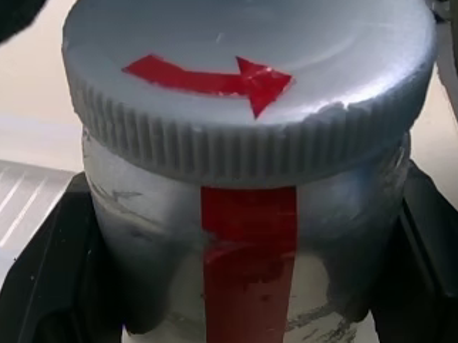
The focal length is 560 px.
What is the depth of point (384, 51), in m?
0.080
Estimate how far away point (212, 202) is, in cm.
8.0
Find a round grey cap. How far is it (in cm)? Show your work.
Pixel: (231, 61)
Opposite edges: (66, 64), (433, 64)
Apparent span = 433 − 66 = 367 px
Actual span ≈ 5.3 cm
Depth = focal length × actual span ÷ apparent span = 560 × 5.3 ÷ 367 = 8.1 cm
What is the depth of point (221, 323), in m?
0.095
